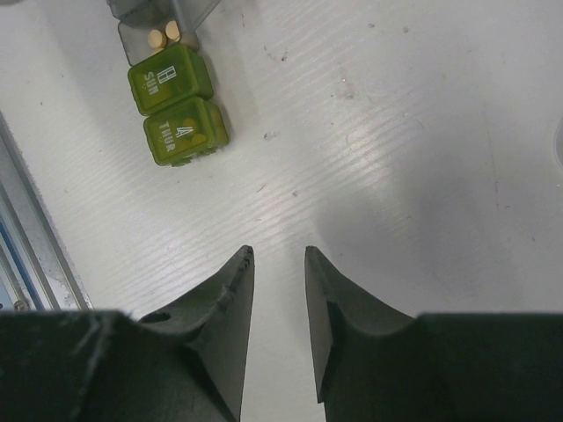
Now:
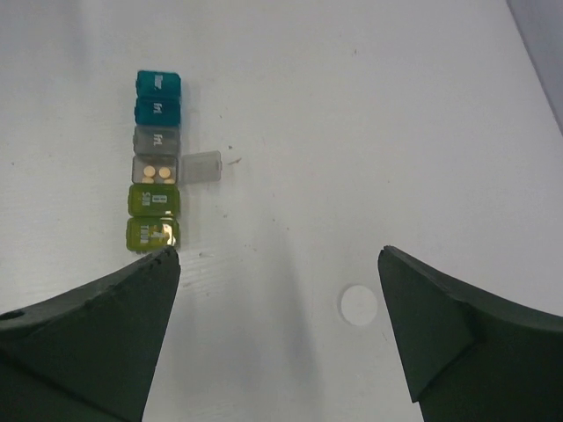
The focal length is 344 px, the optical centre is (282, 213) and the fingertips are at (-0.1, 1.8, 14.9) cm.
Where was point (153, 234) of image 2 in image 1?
[178, 132]
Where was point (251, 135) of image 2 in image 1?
out of view
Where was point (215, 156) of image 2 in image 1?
out of view
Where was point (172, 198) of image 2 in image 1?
[183, 65]
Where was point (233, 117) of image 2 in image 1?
out of view
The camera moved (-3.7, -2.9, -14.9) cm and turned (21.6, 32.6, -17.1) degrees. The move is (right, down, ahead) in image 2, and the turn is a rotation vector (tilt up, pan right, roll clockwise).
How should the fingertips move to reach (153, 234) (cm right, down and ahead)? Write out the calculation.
In image 1: (178, 132)
Lens distortion: small
Without the rotation = (178, 132) rotated by (-21.6, -32.6, 17.1) degrees = (-79, 185)
Disparity in x = -79 - 153 = -232 px
Pixels from centre = -79 - 282 = -361 px
Depth = (focal length × move right - pixels from centre × move ahead) / disparity = (344 × (-3.7) - (-361) × (-14.9)) / (-232) = (-1272.8 - 5378.9) / (-232) = -6651.7 / (-232) = 28.7 cm
Right of the camera = (x - centre x) × depth / focal length = (153 - 282) × 28.7 / 344 = -10.8 cm
Down from the camera = (y - centre y) × depth / focal length = (234 - 213) × 28.7 / 344 = 1.8 cm
Offset = (right, down, depth) - fingertips = (-10.8, 1.8, 28.7) - (-0.1, 1.8, 14.9) = (-10.7, 0.0, 13.8) cm
Between the fingers? no
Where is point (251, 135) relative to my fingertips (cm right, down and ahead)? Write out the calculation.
In image 1: out of view, so can't triangulate
Depth ≈ 35.7 cm
Right of the camera = (x - centre x) × depth / focal length = (251 - 282) × 35.7 / 344 = -3.2 cm
Down from the camera = (y - centre y) × depth / focal length = (135 - 213) × 35.7 / 344 = -8.1 cm
Offset = (right, down, depth) - fingertips = (-3.2, -8.1, 35.7) - (-0.1, 1.8, 14.9) = (-3.1, -9.9, 20.8) cm
Between the fingers? no
